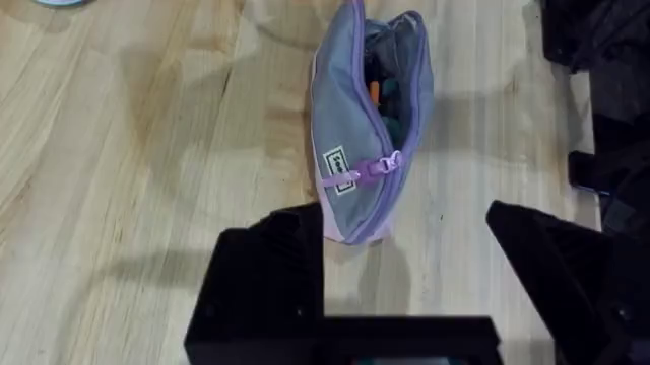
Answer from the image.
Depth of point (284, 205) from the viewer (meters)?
0.358 meters.
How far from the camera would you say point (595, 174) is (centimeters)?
42.6 centimeters.
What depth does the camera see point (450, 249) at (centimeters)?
38.3 centimeters.
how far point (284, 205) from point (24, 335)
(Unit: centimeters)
23.0 centimeters.
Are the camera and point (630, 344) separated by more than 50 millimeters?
Yep.
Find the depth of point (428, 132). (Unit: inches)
16.3 inches.
